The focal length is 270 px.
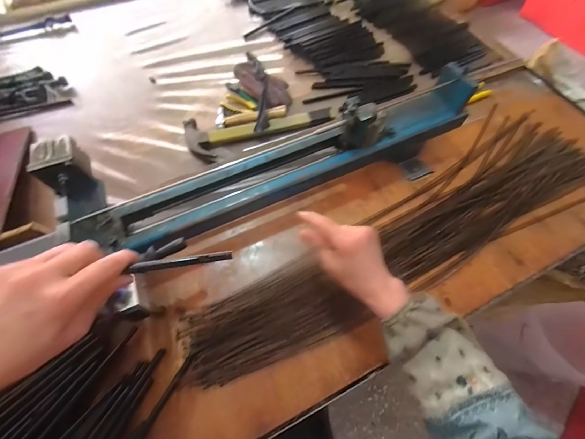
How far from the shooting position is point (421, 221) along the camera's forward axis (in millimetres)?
499

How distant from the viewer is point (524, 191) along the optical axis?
1.714 ft

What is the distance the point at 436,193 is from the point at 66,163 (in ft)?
2.013

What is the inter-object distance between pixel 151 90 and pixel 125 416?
692mm

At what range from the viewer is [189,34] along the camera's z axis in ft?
2.618

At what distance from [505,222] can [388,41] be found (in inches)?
22.93

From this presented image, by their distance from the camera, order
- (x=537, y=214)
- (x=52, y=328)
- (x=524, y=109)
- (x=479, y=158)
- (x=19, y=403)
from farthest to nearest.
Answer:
1. (x=524, y=109)
2. (x=479, y=158)
3. (x=537, y=214)
4. (x=19, y=403)
5. (x=52, y=328)

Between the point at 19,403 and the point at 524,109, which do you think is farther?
the point at 524,109

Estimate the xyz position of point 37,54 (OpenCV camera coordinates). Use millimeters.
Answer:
(-741, -480, 780)

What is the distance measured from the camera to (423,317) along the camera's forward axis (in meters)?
0.299

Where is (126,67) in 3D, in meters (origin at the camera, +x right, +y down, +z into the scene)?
(-0.445, -0.406, 0.721)

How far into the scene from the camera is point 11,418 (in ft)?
1.083

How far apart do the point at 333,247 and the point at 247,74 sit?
0.534 metres

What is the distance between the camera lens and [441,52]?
0.763 m

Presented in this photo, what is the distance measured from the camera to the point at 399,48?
0.765 meters

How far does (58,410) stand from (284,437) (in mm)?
326

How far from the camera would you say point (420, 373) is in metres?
0.287

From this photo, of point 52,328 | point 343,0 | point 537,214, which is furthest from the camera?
point 343,0

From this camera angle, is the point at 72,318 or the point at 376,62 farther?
the point at 376,62

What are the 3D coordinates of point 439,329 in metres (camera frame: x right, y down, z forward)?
(0.158, 0.118, 0.291)

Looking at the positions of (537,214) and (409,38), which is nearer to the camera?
(537,214)

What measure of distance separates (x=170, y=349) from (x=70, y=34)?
992mm

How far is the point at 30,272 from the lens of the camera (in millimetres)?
190
